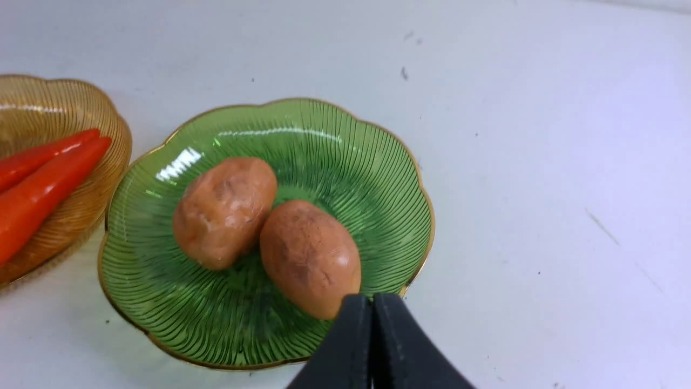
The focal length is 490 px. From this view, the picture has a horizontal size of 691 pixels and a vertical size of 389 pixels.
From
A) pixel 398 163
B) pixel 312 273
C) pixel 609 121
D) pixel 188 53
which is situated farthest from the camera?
pixel 188 53

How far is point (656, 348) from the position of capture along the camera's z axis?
35.3 centimetres

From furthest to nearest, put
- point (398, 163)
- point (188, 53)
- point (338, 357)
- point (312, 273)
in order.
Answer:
point (188, 53) > point (398, 163) > point (312, 273) > point (338, 357)

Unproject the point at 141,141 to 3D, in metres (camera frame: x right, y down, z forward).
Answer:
(-0.205, -0.059, 0.468)

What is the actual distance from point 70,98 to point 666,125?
584 millimetres

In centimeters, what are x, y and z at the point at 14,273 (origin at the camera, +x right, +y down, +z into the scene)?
(-24.8, 5.1, 35.6)

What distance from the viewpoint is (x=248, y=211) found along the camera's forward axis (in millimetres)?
354

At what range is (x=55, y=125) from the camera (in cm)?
46.4

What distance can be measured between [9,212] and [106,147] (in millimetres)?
99

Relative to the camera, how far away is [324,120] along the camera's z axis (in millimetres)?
442

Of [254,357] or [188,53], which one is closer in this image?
[254,357]

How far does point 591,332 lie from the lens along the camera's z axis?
1.179ft

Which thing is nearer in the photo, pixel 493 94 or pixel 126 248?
pixel 126 248

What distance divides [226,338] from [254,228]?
0.08 metres

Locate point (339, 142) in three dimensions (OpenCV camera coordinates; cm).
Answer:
(-1.5, -5.5, 44.1)

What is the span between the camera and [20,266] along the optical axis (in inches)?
14.28

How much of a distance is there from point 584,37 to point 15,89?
0.61m

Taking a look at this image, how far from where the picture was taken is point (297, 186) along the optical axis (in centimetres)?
43.6

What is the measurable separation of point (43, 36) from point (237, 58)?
9.08 inches

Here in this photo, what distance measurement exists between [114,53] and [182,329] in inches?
14.22

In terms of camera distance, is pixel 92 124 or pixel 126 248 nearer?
pixel 126 248

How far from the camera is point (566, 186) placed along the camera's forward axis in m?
0.45

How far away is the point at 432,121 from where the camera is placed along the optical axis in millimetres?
493
